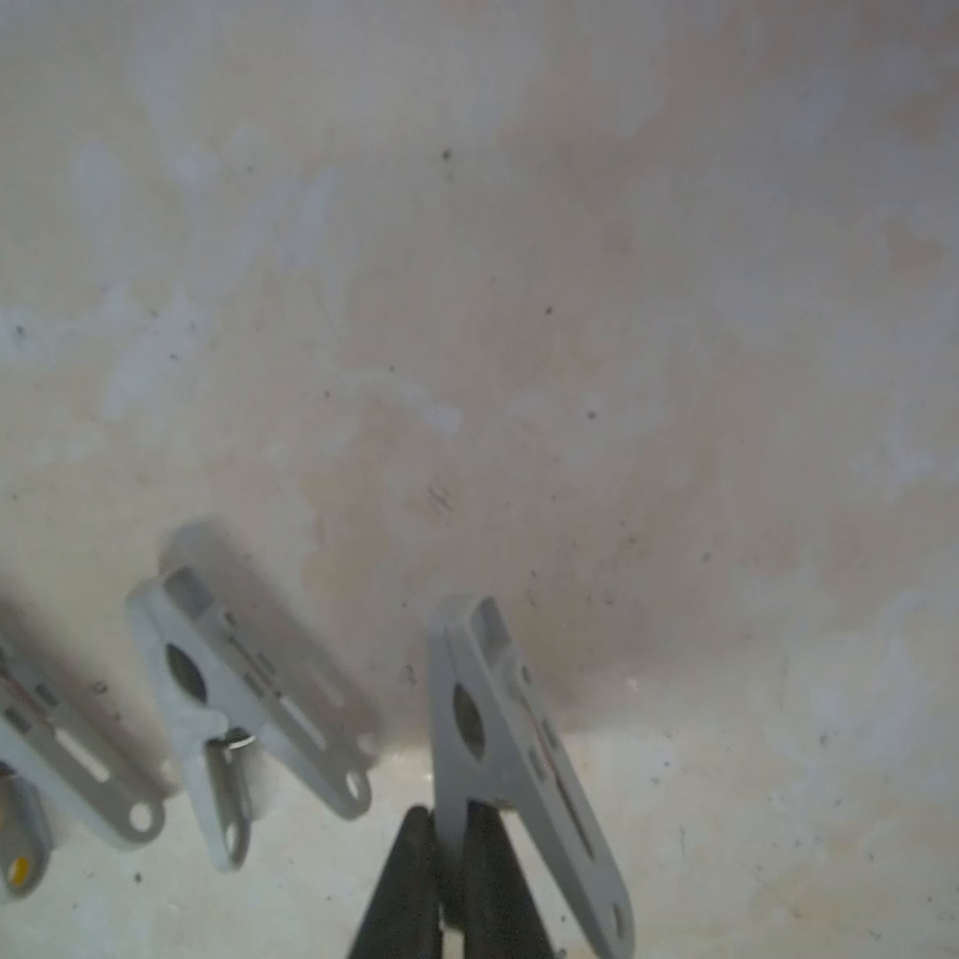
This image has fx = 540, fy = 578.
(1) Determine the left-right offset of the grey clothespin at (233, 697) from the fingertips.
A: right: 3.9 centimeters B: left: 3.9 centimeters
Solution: B: left: 3.9 centimeters
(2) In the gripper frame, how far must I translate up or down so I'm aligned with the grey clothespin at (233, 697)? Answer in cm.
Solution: up: 1.7 centimeters
